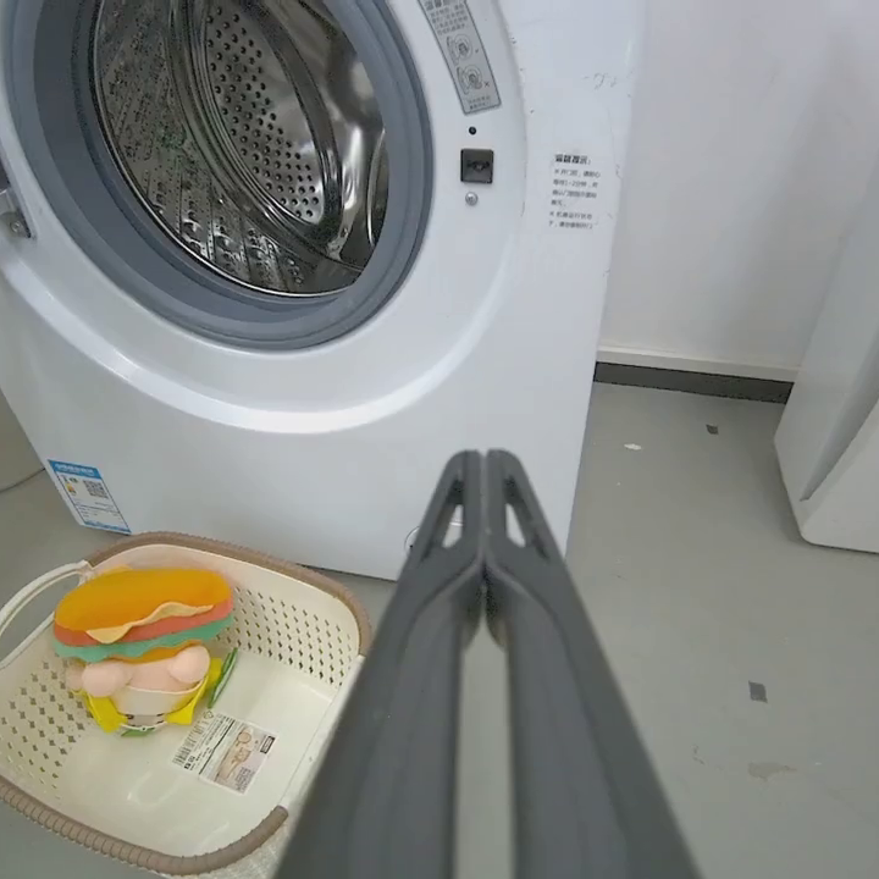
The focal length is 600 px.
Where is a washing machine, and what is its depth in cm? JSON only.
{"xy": [255, 205], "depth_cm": 83.1}
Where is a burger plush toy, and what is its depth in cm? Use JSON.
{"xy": [141, 620], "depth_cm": 50.3}
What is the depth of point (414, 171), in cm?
42.1
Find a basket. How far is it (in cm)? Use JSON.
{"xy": [178, 797], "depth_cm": 52.6}
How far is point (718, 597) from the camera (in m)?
0.71
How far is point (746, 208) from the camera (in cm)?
83.2
